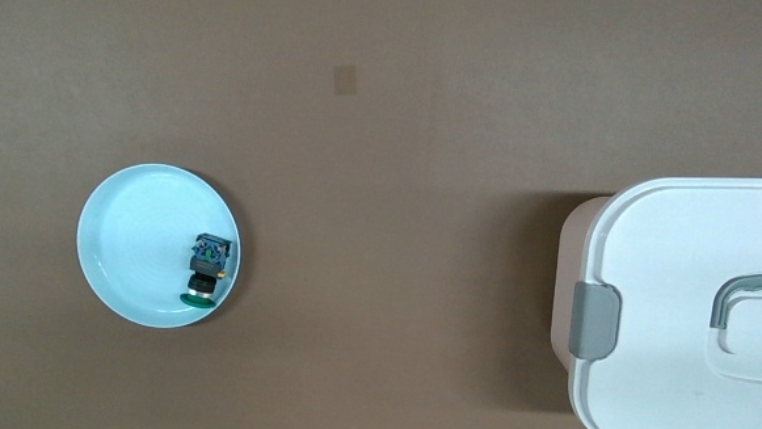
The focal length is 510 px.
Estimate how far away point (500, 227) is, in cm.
56.2
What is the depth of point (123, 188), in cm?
57.0
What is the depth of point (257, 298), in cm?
58.8
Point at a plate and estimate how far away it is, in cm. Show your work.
Pixel: (142, 219)
Edge pixels: (158, 164), (158, 327)
Size in the image = 327 − 164 = 163 px
Real size ≈ 18.5 cm
Depth = focal length × real size ÷ size in the image = 510 × 18.5 ÷ 163 = 57.9 cm
